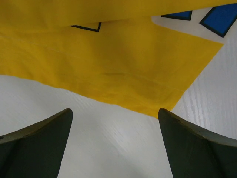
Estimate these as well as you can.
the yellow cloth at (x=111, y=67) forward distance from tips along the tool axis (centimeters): 3.3
